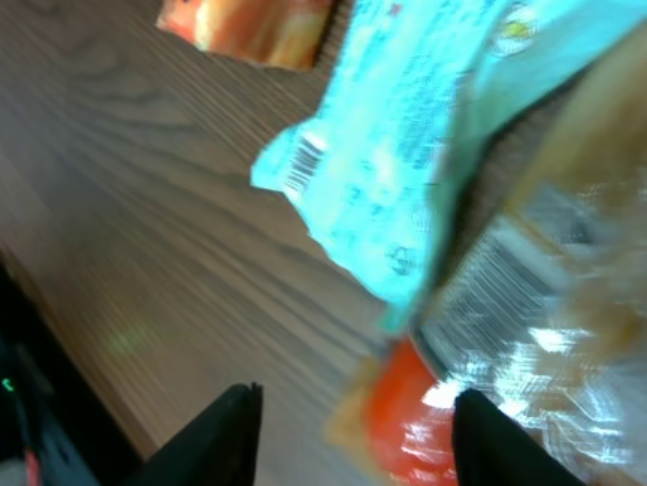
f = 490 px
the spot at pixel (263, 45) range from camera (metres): 0.16
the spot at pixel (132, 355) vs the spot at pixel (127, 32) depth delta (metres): 0.05
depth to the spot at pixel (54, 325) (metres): 0.35
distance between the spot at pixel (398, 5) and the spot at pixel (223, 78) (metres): 0.11
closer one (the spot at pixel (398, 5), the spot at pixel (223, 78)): spot at pixel (398, 5)
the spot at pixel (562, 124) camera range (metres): 0.12
